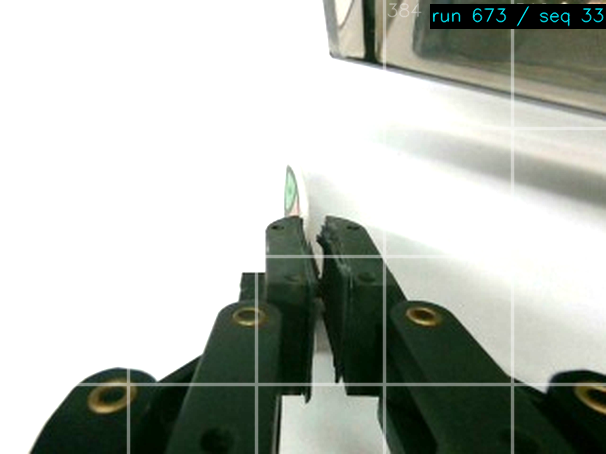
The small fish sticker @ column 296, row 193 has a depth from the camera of 11.0 cm.
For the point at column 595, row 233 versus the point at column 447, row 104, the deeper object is the point at column 447, row 104.
